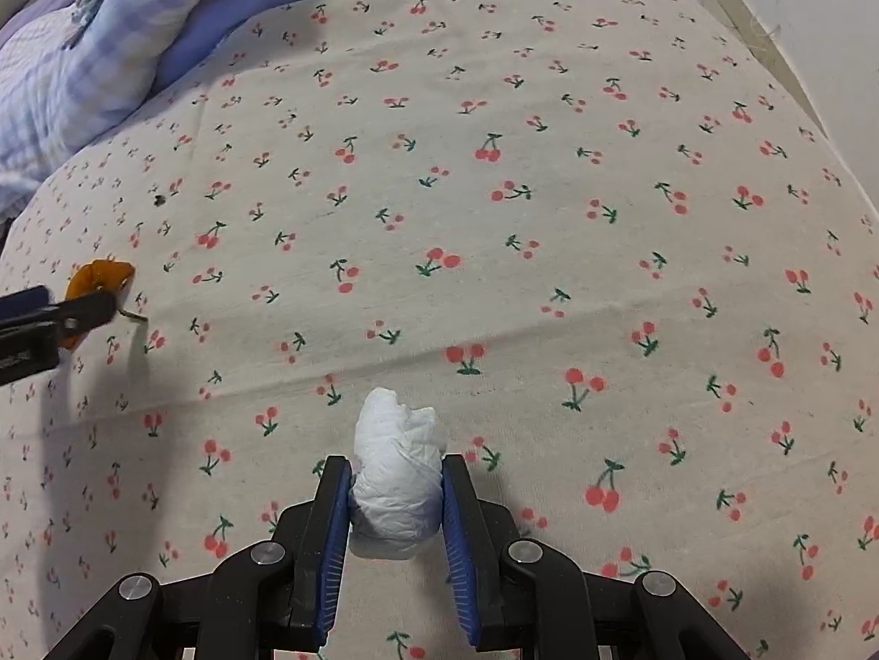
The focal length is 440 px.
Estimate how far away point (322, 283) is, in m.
0.194
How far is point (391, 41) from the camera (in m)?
0.245
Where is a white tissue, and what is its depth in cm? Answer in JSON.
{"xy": [399, 442], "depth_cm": 11.5}
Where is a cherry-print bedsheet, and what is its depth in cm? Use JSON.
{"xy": [539, 206], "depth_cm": 17.6}
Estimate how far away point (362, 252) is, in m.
0.193
